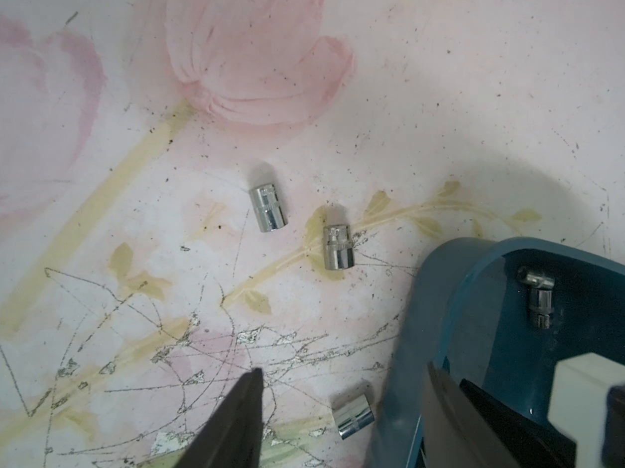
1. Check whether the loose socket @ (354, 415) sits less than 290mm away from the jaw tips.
yes
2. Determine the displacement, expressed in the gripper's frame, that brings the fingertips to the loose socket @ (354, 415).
7mm right, 136mm down and 80mm forward
